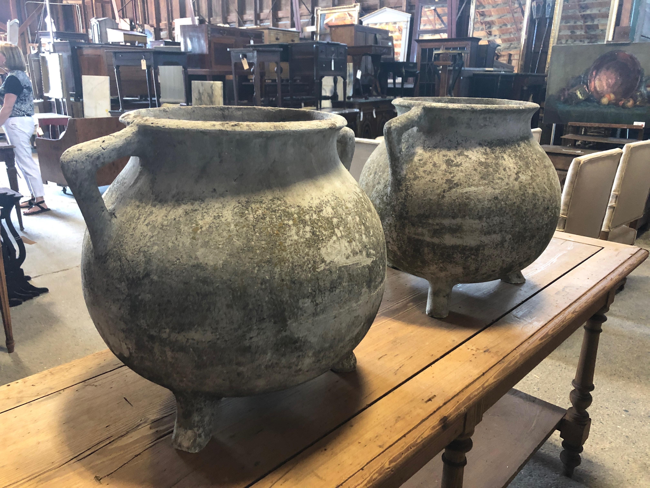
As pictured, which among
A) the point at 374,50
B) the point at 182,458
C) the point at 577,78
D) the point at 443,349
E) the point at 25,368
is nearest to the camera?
the point at 182,458

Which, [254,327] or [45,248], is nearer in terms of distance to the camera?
[254,327]

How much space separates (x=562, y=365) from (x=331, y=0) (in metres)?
8.07

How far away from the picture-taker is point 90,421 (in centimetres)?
83

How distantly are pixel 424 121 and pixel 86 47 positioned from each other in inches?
298

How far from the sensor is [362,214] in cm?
78

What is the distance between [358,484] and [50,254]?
368cm

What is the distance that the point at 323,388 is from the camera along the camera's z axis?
94 cm

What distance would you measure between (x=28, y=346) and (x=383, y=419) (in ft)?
7.54

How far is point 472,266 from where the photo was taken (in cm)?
111

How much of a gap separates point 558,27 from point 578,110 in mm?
1702

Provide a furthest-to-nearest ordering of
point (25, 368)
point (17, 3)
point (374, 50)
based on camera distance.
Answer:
point (17, 3) > point (374, 50) > point (25, 368)

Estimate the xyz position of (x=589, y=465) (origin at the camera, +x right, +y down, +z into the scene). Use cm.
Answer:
(94, 79, 177)

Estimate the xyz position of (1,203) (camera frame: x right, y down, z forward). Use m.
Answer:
(-1.90, -0.24, 2.92)

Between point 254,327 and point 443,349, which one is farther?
point 443,349

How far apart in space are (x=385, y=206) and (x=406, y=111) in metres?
0.23

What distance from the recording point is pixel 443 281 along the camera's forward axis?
1180 millimetres

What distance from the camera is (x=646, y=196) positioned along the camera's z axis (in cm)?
325

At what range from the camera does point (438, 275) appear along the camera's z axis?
1.16m

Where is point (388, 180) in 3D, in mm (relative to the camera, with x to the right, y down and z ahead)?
(145, -147, 1145)

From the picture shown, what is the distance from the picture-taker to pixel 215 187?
679 millimetres

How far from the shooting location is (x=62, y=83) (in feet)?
23.9

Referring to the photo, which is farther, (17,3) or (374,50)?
(17,3)
